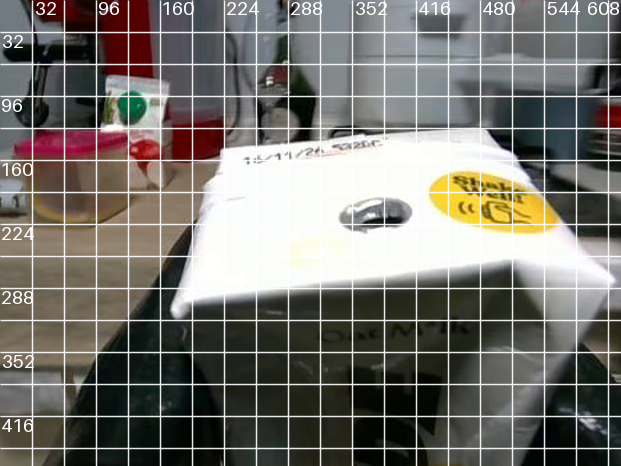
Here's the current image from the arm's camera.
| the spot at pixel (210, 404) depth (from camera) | 6.4cm |
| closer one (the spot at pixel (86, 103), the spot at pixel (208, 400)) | The spot at pixel (208, 400) |
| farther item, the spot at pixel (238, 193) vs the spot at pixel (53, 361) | The spot at pixel (53, 361) |
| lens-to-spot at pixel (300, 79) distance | 75.8cm |
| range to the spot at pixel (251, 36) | 82.6cm |
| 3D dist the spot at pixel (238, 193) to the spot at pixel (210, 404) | 2.7cm |
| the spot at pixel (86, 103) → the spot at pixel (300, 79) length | 36.6cm |
